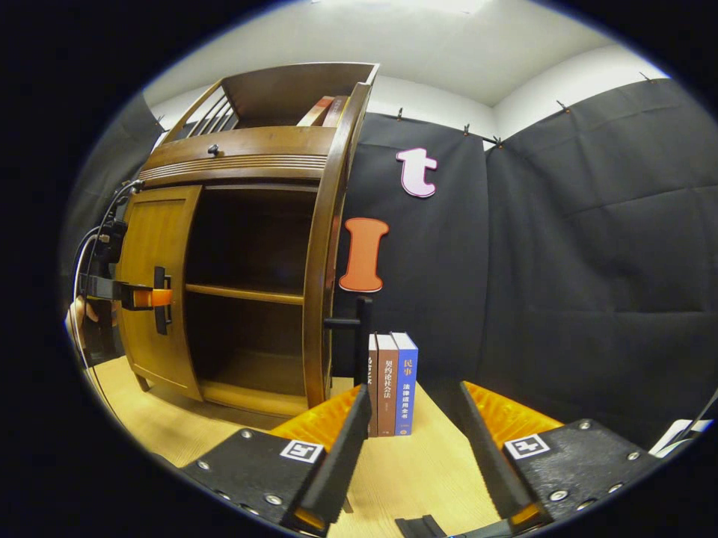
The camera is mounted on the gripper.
(1) Which one is less deep in the scene, the spot at pixel (452,122) or the spot at pixel (355,233)?
(a) the spot at pixel (452,122)
(b) the spot at pixel (355,233)
Solution: (b) the spot at pixel (355,233)
(2) Estimate depth: the spot at pixel (267,298).
(a) 1049 mm
(b) 591 mm
(c) 333 mm
Solution: (c) 333 mm
(3) Which is farther out, the spot at pixel (486,185) or the spot at pixel (275,162)?
(a) the spot at pixel (275,162)
(b) the spot at pixel (486,185)
Solution: (b) the spot at pixel (486,185)
(4) Length of the straight line joining the spot at pixel (559,175) and the spot at pixel (275,162)?
(a) 1619 mm
(b) 750 mm
Solution: (b) 750 mm
